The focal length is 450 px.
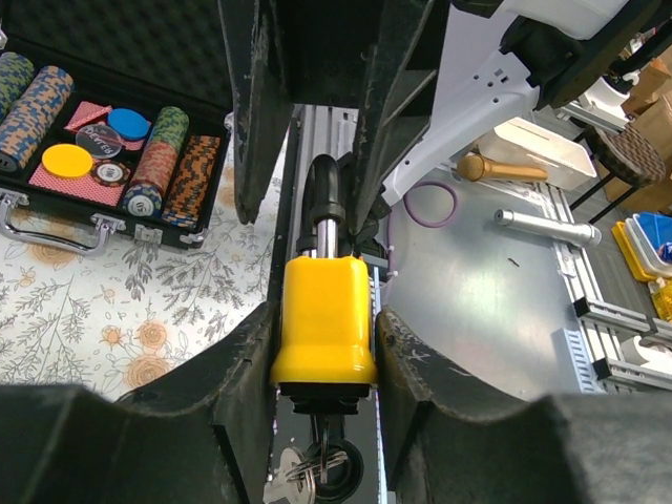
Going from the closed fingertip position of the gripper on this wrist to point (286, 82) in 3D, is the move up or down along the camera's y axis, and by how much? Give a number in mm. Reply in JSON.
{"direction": "up", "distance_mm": 91}

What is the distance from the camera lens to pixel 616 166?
5.355 ft

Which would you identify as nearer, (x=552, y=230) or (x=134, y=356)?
(x=134, y=356)

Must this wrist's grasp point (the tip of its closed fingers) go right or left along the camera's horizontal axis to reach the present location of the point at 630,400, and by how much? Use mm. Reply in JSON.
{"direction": "right", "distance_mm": 26}

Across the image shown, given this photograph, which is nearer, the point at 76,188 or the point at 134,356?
the point at 134,356

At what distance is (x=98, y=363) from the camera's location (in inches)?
16.88

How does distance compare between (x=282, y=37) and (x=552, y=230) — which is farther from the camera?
(x=552, y=230)

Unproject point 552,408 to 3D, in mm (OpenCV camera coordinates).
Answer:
(17, 13, 36)

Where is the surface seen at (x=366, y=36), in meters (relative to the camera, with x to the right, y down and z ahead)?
(0.012, -0.086, 0.181)

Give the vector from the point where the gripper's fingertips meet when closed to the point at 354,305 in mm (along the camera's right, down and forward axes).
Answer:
(8, -7, -32)

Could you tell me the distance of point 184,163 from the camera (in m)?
0.563

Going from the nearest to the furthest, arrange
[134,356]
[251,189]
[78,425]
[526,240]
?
[78,425] < [251,189] < [134,356] < [526,240]

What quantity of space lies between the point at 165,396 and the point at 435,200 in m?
0.744

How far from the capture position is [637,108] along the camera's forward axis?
311.1 centimetres

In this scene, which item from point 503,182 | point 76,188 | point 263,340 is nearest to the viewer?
point 263,340

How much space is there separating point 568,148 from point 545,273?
355mm

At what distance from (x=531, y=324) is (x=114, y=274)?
596 millimetres

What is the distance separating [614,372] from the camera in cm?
69.3

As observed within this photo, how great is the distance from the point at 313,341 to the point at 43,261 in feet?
1.499

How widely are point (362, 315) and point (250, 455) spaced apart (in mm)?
43

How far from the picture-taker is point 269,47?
160mm

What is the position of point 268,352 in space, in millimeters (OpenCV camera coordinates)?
(-17, 26, 116)

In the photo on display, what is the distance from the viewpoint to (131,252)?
505 millimetres

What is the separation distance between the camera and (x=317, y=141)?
742 millimetres

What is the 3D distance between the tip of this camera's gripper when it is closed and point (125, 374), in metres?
0.362

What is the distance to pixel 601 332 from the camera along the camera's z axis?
767 mm

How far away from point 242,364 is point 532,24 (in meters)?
0.485
